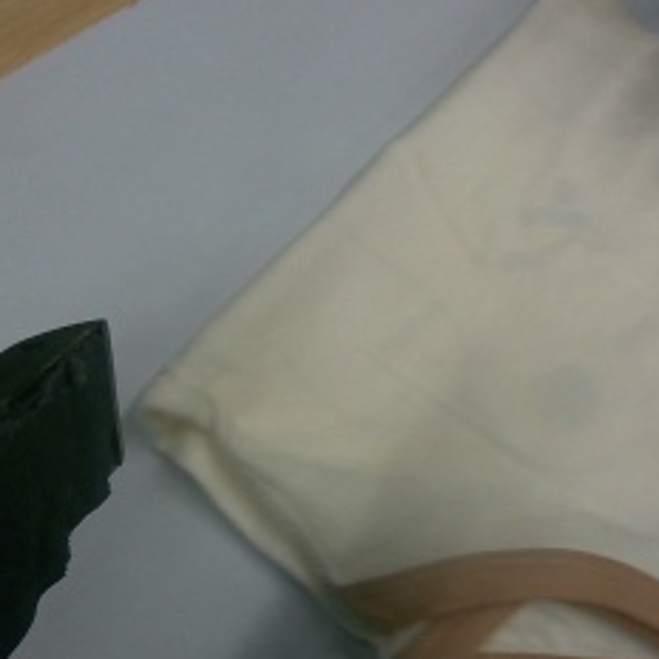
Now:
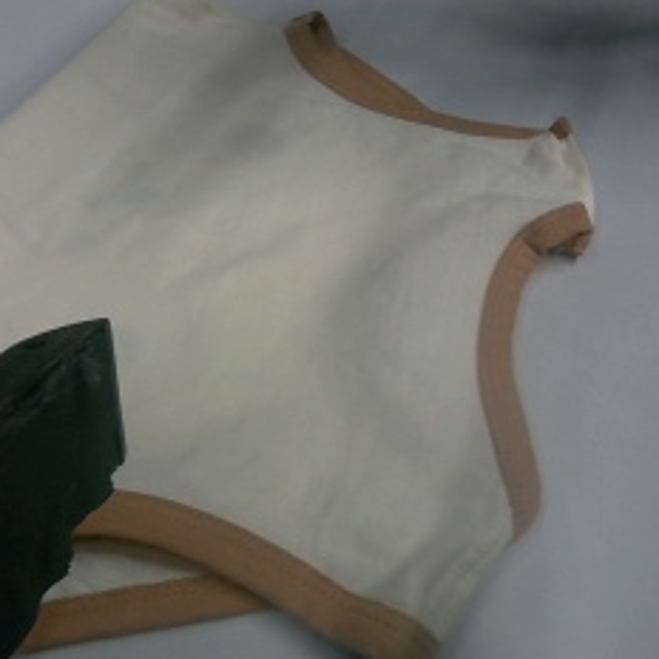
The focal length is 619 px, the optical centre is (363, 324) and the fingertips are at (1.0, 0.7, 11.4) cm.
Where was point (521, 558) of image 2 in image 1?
out of view
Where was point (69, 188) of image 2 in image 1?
[502, 195]
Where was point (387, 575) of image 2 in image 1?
out of view
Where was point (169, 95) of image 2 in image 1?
[588, 109]
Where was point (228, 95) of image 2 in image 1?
[649, 122]
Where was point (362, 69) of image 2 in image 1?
out of view
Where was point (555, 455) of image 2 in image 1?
out of view
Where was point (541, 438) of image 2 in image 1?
out of view
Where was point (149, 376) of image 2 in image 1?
[612, 435]
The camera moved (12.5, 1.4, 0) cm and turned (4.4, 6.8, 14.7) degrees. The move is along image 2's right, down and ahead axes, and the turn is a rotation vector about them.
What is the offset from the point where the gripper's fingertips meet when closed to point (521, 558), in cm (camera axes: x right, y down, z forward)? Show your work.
Same point in image 1: out of view, so can't triangulate
Depth by eye ≈ 16.2 cm
Right of the camera = (x - centre x) × depth / focal length = (521 - 363) × 16.2 / 619 = 4.1 cm
Down from the camera = (y - centre y) × depth / focal length = (558 - 324) × 16.2 / 619 = 6.1 cm
From the fingertips = (right, down, depth) - fingertips = (4.1, 6.1, 16.2) - (1.0, 0.7, 11.4) = (3.1, 5.4, 4.8) cm
Would the fingertips close on that exact spot? no
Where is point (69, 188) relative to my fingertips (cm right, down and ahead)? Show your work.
Same point in image 1: (502, 195)
Lens distortion: small
Corrected for the turn = (502, 195) rotated by (-4.4, -6.8, -14.7) degrees = (396, 224)
Disparity in x = 396 - 69 = 327 px
Pixels from centre = 396 - 363 = 33 px
Depth = (focal length × move right - pixels from centre × move ahead) / disparity = (619 × 12.5 - 33 × 0) / 327 = (7737.5 - 0) / 327 = 7737.5 / 327 = 23.7 cm
Right of the camera = (x - centre x) × depth / focal length = (69 - 363) × 23.7 / 619 = -11.3 cm
Down from the camera = (y - centre y) × depth / focal length = (188 - 324) × 23.7 / 619 = -5.2 cm
From the fingertips = (right, down, depth) - fingertips = (-11.3, -5.2, 23.7) - (1.0, 0.7, 11.4) = (-12.3, -5.9, 12.3) cm
Would the fingertips close on that exact spot? no
